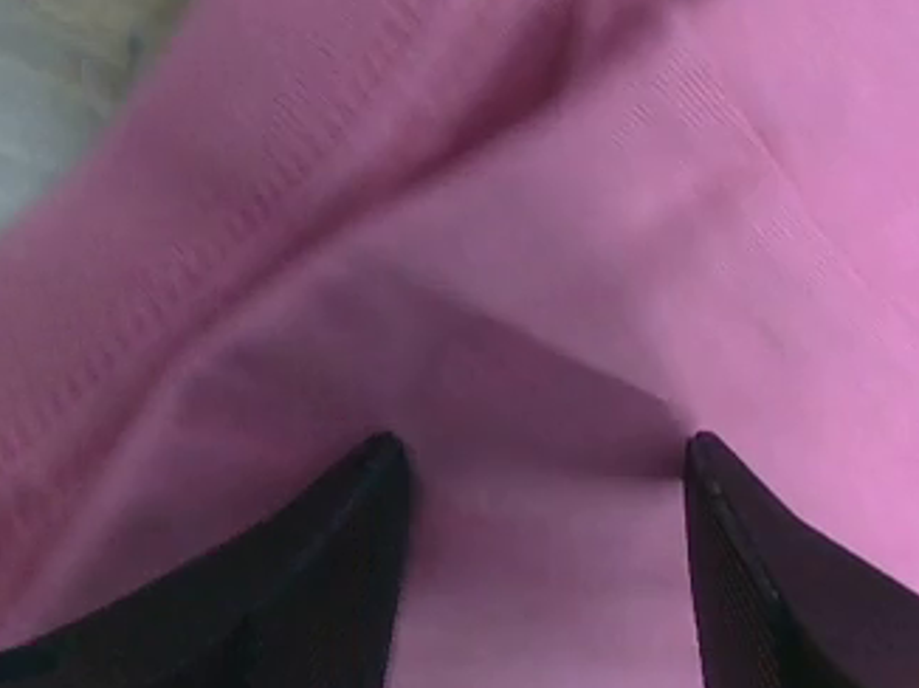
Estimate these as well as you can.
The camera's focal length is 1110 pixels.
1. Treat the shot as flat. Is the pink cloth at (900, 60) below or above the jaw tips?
Above
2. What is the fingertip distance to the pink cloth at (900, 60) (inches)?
About 2.9 inches
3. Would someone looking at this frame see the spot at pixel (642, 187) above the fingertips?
Yes
